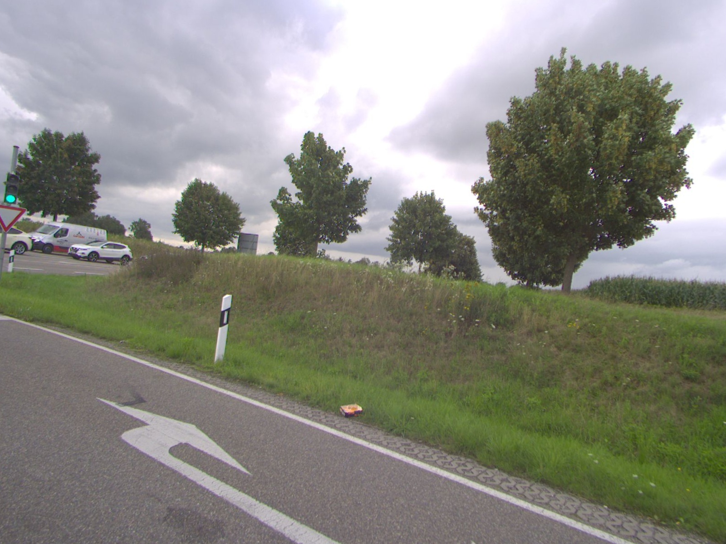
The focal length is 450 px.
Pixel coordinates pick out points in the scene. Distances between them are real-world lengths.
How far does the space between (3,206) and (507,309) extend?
13.9 meters

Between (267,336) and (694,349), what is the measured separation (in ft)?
24.6

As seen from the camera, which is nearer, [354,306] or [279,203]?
[354,306]

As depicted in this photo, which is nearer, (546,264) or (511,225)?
(511,225)

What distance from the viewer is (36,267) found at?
21.6 meters

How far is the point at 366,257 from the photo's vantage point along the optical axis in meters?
11.1

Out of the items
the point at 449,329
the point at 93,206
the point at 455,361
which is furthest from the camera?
the point at 93,206

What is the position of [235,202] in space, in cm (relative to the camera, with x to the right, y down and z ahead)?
(-1741, -916, 6272)

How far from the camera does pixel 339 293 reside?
10.6m

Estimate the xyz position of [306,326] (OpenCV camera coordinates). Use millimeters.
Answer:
(-1200, 1117, 9629)

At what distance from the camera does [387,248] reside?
1726 inches

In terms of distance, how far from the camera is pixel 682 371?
600 centimetres

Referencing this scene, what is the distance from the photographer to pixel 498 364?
279 inches

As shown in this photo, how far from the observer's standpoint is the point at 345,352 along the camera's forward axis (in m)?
8.45

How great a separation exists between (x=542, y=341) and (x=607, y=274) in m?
23.2

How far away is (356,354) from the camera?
26.9 ft

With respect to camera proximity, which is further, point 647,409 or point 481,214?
point 481,214

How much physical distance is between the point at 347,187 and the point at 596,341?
1571cm

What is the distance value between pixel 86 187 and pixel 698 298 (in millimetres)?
50797

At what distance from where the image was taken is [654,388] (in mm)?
5870

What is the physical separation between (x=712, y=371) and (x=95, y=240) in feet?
135

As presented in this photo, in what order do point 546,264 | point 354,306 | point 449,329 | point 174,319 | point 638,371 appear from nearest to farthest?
1. point 638,371
2. point 449,329
3. point 354,306
4. point 174,319
5. point 546,264

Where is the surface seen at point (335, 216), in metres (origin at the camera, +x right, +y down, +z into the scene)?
(-1.17, -2.28, 19.14)
